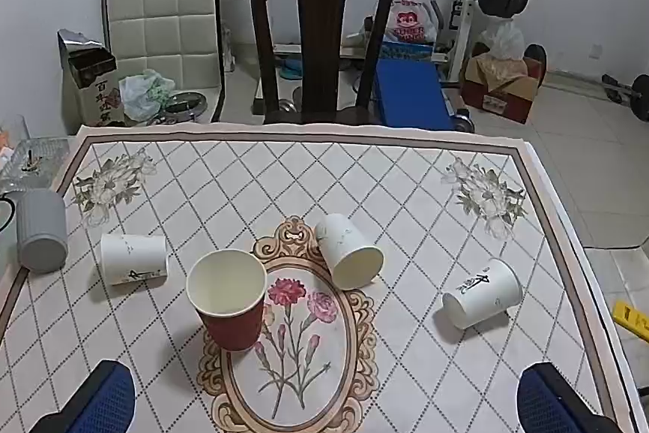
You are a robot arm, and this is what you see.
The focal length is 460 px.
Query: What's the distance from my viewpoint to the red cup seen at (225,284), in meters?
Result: about 0.511 m
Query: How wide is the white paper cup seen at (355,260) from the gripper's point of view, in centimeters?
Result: about 6.1 cm
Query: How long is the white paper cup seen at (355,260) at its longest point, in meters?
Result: about 0.105 m
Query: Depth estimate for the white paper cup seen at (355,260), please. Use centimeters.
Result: about 58.4 cm
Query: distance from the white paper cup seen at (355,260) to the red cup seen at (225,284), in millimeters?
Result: about 168 mm
